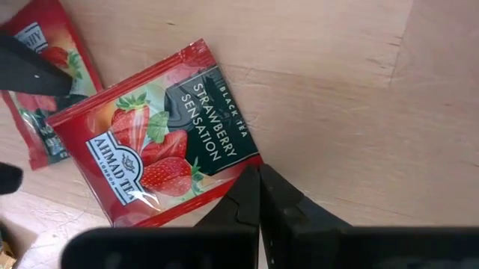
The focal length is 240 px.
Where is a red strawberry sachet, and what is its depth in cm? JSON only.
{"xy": [155, 135], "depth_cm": 10.0}
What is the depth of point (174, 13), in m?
0.10
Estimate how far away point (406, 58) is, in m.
0.08
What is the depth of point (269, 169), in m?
0.10
